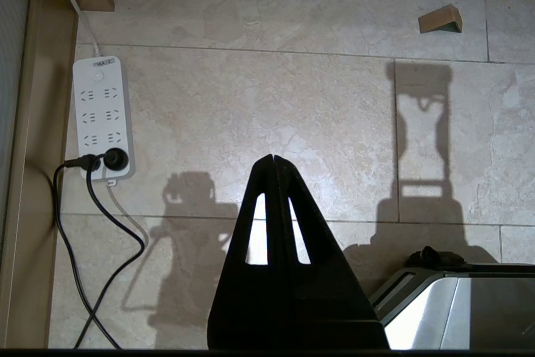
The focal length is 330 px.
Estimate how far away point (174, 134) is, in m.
0.626
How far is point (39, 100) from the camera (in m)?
0.528
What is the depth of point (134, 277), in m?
0.596
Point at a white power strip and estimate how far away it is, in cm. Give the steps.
Pixel: (102, 102)
Opposite edges: (98, 57), (108, 179)
Apparent size = sqrt((108 - 98)**2 + (179 - 57)**2) = 122 px
Physical size ~ 22.6 cm
Depth = focal length * physical size / apparent size = 330 * 22.6 / 122 = 61.1 cm
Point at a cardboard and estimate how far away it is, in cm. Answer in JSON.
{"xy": [443, 19], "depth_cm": 63.7}
